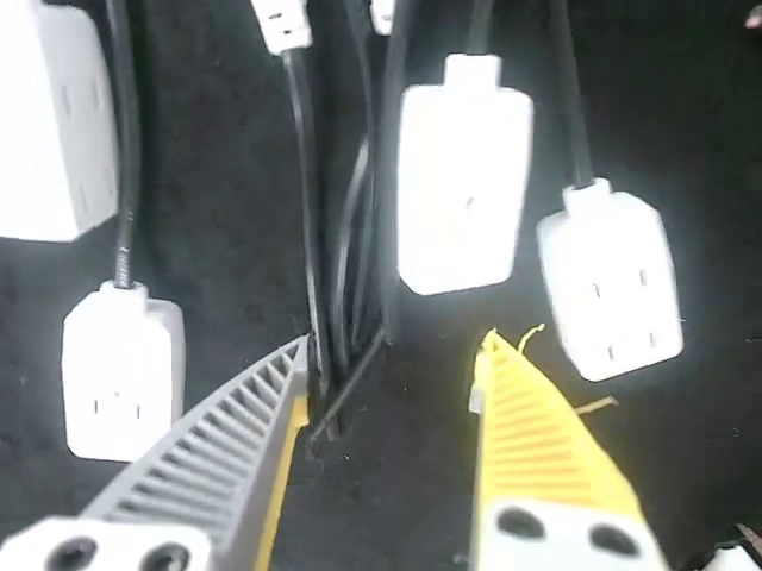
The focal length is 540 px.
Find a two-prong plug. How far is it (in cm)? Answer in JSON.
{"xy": [282, 22], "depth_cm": 12.5}
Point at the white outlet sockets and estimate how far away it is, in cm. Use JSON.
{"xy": [464, 179], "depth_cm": 12.7}
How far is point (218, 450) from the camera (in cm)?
9.1
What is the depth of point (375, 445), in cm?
19.0
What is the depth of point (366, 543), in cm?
21.3
